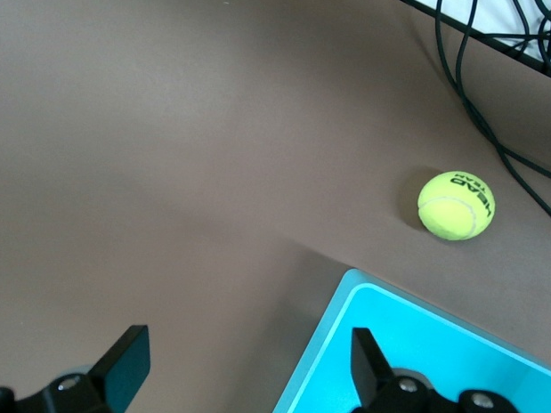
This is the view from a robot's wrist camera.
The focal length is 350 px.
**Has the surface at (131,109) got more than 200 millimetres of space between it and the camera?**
Yes.

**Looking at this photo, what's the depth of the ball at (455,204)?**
308 millimetres.

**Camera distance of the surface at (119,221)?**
396 millimetres.

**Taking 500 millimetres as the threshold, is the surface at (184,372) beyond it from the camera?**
No.

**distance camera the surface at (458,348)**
370 millimetres.

